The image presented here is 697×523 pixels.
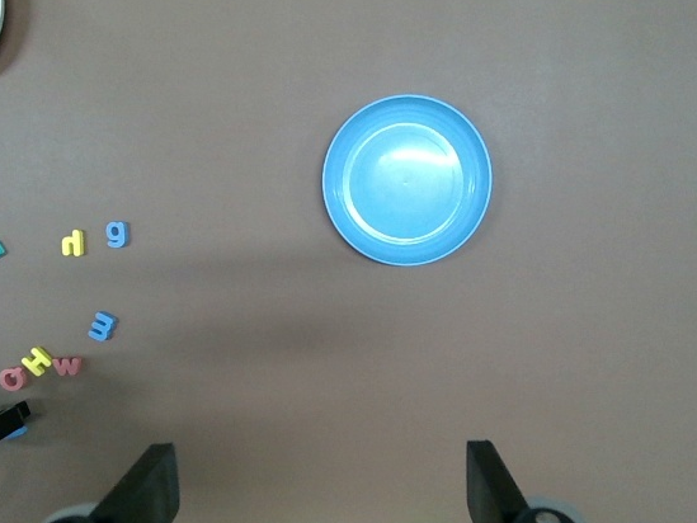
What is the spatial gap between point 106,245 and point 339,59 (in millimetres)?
373

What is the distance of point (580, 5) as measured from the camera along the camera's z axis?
55.6 centimetres

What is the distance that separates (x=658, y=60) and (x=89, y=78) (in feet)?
2.203

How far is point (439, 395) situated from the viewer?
63.8 centimetres

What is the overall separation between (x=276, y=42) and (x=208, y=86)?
0.315 feet

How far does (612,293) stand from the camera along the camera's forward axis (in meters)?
0.605

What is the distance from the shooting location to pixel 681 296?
601 mm

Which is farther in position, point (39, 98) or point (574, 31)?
point (39, 98)

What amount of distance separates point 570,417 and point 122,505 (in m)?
0.641

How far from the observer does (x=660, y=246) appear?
0.593m

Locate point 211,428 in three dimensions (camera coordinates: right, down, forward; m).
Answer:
(-0.186, 0.226, 0.663)

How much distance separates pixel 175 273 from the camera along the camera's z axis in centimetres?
63.0

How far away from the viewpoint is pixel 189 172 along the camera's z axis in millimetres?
609

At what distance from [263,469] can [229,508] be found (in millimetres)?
81

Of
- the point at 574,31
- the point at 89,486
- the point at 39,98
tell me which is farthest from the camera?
the point at 89,486

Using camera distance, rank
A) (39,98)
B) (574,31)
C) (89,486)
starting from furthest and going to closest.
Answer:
(89,486) → (39,98) → (574,31)

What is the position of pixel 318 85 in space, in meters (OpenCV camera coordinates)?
(-0.036, -0.208, 0.586)

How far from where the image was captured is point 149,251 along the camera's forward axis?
62.7 cm

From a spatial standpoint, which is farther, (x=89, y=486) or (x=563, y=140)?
(x=89, y=486)

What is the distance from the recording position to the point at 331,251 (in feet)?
2.020

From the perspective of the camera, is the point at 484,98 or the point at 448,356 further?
the point at 448,356

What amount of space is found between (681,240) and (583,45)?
0.263 metres

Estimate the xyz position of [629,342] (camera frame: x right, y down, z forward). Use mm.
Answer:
(357, 103, 614)
